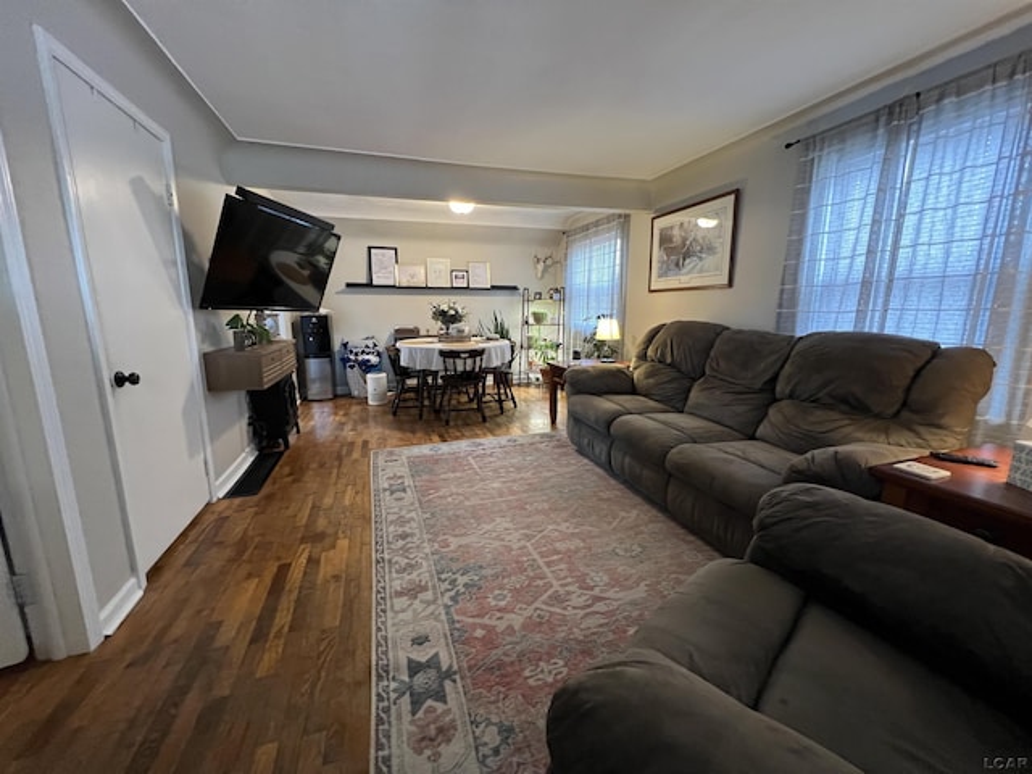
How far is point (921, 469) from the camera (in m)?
1.455
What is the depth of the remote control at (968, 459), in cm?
156.2
